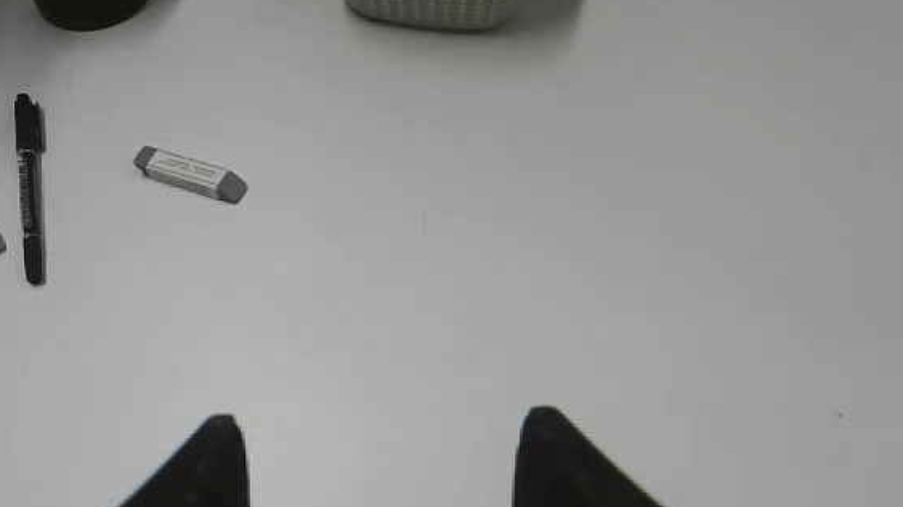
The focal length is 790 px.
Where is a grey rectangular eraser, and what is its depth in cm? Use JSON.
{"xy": [206, 178], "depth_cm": 44.6}
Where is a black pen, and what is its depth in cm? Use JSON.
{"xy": [28, 113], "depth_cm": 47.3}
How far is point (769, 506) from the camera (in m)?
0.353
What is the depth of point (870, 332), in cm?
39.8
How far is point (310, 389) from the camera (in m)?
0.387
